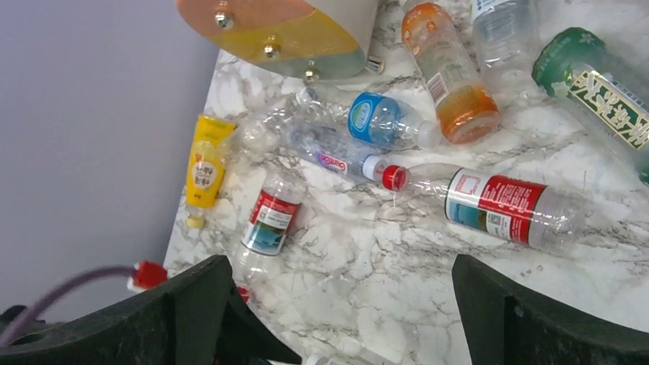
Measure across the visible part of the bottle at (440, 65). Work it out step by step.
Physical size ~ 5.5 cm
Endpoints: (422, 75), (466, 52)
Size in the image = sqrt((466 - 422)**2 + (75 - 52)**2) = 50 px
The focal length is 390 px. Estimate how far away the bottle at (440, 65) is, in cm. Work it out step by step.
Distance from the camera = focal length * physical size / size in the image = 390 * 5.5 / 50 = 42.9 cm
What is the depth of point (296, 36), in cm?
47.5
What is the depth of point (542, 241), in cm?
37.0
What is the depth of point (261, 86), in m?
0.74
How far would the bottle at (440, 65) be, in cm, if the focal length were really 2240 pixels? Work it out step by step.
Distance from the camera = focal length * physical size / size in the image = 2240 * 5.5 / 50 = 246.4 cm
